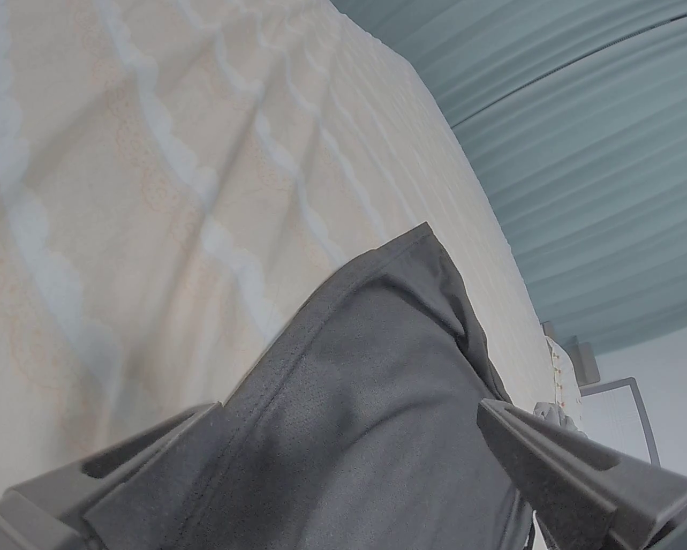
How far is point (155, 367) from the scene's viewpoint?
88 mm

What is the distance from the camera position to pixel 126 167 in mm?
99

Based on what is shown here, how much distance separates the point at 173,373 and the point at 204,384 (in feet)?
0.043

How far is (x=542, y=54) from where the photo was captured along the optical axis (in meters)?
0.891

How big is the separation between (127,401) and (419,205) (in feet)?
1.132

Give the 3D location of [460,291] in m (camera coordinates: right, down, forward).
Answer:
(0.127, 0.018, 0.288)

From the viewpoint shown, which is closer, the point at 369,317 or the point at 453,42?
the point at 369,317

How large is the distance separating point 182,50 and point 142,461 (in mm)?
216

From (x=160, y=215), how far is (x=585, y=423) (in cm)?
185.0

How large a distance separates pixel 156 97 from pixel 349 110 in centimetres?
22.7

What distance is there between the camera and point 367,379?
164mm

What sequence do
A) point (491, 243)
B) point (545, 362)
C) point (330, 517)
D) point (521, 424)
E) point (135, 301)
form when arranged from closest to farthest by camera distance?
point (521, 424) < point (135, 301) < point (330, 517) < point (491, 243) < point (545, 362)

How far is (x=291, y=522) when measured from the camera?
96 millimetres

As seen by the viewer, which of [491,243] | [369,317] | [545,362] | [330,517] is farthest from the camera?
[545,362]

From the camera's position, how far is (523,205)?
1259 millimetres

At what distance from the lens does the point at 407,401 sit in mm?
189

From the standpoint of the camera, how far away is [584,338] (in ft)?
4.636

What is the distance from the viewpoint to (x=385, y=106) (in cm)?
40.7

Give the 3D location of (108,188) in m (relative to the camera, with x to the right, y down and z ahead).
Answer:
(-0.097, -0.035, 0.091)

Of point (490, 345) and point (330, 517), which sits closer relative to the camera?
point (330, 517)

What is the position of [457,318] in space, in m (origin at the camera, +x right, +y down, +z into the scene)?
(0.122, 0.048, 0.284)

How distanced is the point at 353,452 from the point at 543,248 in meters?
1.605

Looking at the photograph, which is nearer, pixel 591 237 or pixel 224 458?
pixel 224 458
